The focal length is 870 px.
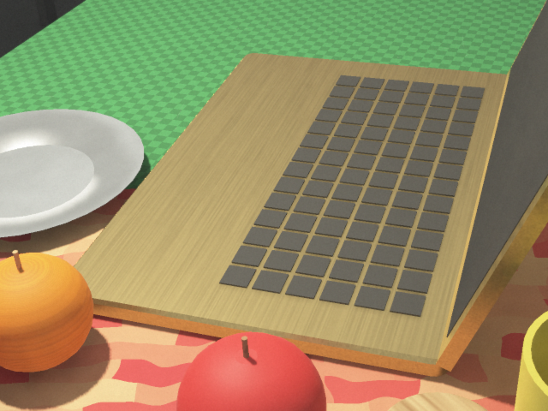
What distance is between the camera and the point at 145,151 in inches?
24.80

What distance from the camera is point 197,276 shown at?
19.17 inches

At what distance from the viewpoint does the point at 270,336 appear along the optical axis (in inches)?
14.97

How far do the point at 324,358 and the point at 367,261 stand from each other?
6.9cm

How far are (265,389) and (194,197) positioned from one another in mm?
221

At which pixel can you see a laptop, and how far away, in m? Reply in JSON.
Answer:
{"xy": [366, 193], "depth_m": 0.544}

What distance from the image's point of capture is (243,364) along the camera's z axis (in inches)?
14.18

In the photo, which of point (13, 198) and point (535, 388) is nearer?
point (535, 388)

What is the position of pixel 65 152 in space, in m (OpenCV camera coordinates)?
(-0.149, -0.038, 0.627)

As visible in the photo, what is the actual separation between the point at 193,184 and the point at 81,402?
181mm

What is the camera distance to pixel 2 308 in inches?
16.40

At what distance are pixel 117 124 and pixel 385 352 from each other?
29.7 cm

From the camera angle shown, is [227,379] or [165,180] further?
[165,180]

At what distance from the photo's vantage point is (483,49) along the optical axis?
0.74m

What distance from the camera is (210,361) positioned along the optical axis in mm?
366

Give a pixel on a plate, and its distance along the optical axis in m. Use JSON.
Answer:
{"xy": [47, 167], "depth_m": 0.611}

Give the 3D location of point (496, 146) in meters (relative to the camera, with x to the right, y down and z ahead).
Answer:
(0.139, -0.037, 0.547)

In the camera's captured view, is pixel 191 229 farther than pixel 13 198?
No

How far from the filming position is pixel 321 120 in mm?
626
